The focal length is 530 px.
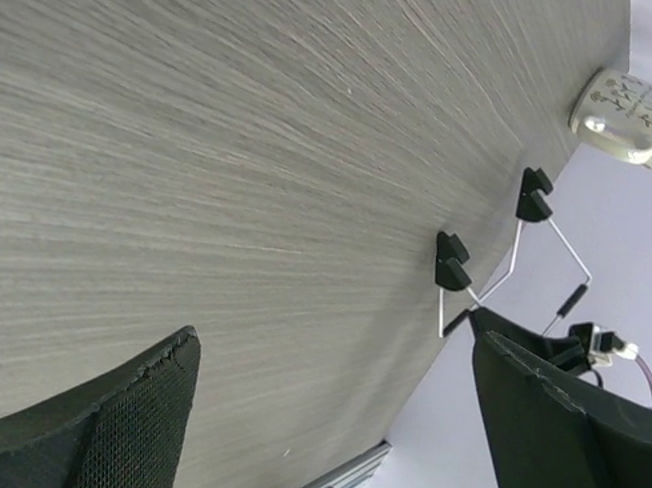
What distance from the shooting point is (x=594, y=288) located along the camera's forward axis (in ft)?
2.693

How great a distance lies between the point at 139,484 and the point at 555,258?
0.863 m

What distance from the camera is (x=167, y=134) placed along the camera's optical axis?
22.4 cm

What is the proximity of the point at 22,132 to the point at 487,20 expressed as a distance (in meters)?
0.310

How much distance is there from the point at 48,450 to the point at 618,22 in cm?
69.5

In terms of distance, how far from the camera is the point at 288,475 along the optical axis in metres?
0.605

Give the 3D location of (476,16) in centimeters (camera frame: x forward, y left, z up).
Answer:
(35.4, -10.2, 15.4)

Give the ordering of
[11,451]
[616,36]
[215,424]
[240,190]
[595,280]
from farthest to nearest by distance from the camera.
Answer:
[595,280] > [616,36] > [215,424] > [240,190] > [11,451]

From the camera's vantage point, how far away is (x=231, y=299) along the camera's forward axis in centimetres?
32.3

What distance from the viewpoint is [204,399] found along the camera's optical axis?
0.366m

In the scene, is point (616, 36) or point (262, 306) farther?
point (616, 36)

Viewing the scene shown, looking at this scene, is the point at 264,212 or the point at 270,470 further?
the point at 270,470

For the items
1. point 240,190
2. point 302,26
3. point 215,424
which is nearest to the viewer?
point 302,26

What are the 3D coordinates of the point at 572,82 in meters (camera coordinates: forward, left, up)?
(0.580, -0.277, 0.182)

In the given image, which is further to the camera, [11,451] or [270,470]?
[270,470]

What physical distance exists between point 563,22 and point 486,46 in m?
0.138

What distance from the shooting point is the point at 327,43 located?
0.264m

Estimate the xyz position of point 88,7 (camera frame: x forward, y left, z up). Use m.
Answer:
(0.175, 0.077, 0.077)

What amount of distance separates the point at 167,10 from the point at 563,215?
0.799 meters

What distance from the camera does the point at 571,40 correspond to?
0.507 m

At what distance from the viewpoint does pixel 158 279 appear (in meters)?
0.267

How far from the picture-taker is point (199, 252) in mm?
280

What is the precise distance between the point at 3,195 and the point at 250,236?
0.136m
